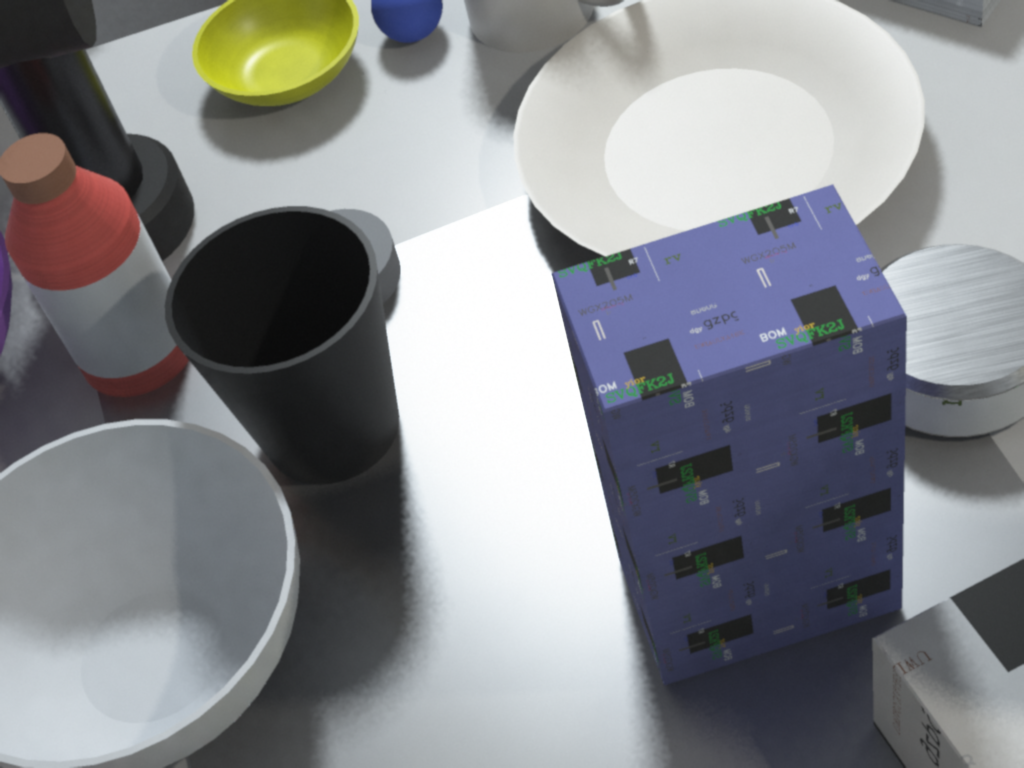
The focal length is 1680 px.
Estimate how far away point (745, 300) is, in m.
0.539
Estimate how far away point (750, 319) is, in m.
0.534
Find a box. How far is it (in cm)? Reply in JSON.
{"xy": [746, 428], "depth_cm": 54.8}
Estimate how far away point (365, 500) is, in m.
0.747
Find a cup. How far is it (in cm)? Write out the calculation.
Location: (283, 314)
Edge pixels: (220, 227), (393, 440)
Span in the image = √((393 - 220)² + (440 - 227)²) = 274 px
Physical span ≈ 12.3 cm
Distance = focal length × physical span / span in the image = 1680 × 12.3 / 274 = 75.4 cm
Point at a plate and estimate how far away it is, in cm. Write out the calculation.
Location: (714, 117)
Edge pixels: (514, 141), (921, 91)
Span in the image = √((921 - 514)² + (141 - 91)²) = 410 px
Physical span ≈ 19.9 cm
Distance = focal length × physical span / span in the image = 1680 × 19.9 / 410 = 81.5 cm
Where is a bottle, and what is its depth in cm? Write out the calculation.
Location: (90, 267)
Edge pixels: (35, 296), (145, 230)
Span in the image = √((145 - 35)² + (296 - 230)²) = 128 px
Physical span ≈ 5.7 cm
Distance = focal length × physical span / span in the image = 1680 × 5.7 / 128 = 74.8 cm
